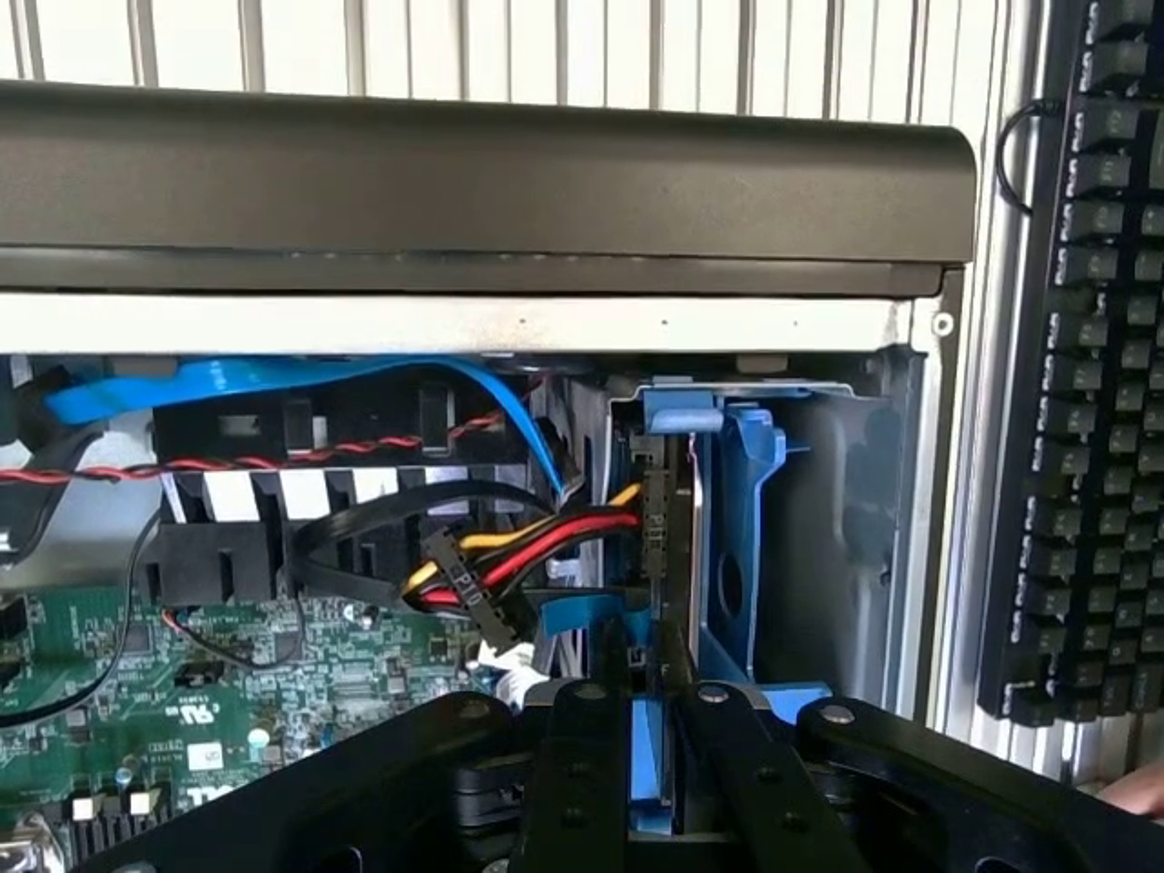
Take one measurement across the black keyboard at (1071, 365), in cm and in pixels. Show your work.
Actual span ≈ 29.1 cm
Edges: (1071, 82), (1071, 719)
Span in the image = 719 − 82 = 637 px
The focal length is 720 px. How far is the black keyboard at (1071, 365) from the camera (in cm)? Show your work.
Distance from the camera = focal length × actual span ÷ span in the image = 720 × 29.1 ÷ 637 = 32.9 cm
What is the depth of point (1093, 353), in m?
0.313
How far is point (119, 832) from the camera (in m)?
0.288
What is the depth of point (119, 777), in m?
0.283
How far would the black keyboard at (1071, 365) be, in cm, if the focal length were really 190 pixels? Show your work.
Distance from the camera = focal length × actual span ÷ span in the image = 190 × 29.1 ÷ 637 = 8.7 cm
